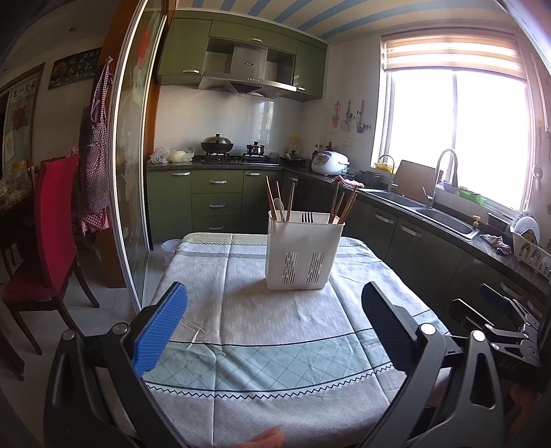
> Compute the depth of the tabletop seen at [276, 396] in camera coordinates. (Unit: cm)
21.4 centimeters
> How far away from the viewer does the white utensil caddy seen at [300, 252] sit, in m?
0.404 meters
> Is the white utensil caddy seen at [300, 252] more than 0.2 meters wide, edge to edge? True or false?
False
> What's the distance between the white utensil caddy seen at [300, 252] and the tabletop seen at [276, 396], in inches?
10.4 inches
